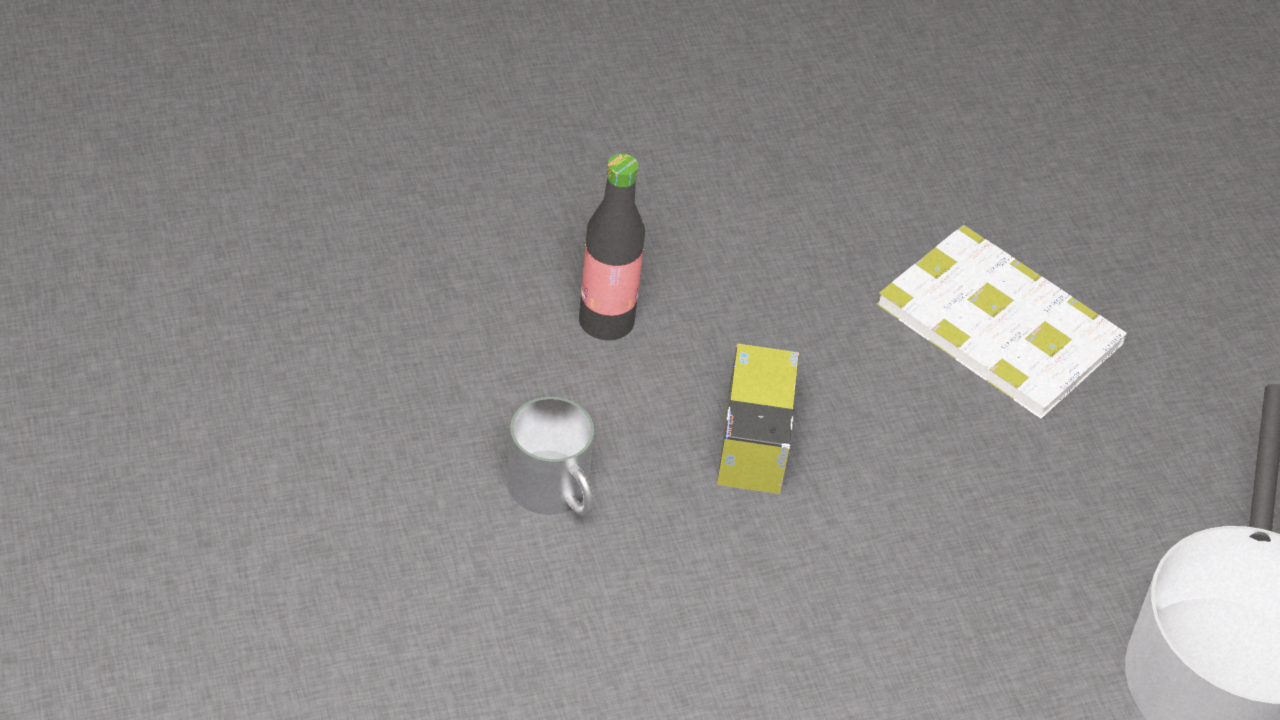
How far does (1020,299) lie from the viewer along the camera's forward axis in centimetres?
252.7

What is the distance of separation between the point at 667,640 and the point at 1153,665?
45.6cm

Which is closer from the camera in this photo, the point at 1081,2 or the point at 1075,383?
the point at 1075,383

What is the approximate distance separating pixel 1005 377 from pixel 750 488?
1.033ft

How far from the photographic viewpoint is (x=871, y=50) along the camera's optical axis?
280.8 centimetres

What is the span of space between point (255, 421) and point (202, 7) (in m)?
0.65

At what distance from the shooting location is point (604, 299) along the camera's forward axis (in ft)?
7.93

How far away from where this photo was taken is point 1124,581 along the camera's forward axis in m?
2.31

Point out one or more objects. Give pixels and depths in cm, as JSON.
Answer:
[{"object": "box", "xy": [758, 419], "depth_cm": 230.5}, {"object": "mug", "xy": [551, 457], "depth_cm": 234.8}]

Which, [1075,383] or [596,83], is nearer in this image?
[1075,383]

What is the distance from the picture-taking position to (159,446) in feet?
7.62

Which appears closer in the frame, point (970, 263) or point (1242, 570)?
point (1242, 570)

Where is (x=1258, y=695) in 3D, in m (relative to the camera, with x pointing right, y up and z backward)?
(0.594, -0.322, -2.226)

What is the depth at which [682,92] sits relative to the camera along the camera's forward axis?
8.959 ft

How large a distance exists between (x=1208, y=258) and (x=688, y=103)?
2.042 ft

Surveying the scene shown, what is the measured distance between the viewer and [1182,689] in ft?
6.99

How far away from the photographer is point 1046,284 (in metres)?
2.54

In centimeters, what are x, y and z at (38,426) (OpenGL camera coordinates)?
(-60.3, -6.7, -232.6)
